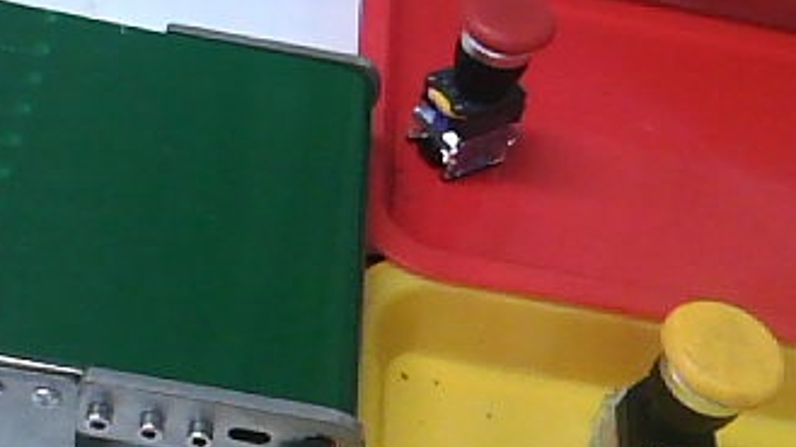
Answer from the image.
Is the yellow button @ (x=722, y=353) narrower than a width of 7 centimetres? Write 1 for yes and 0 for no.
1

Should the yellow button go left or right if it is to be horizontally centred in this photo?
left

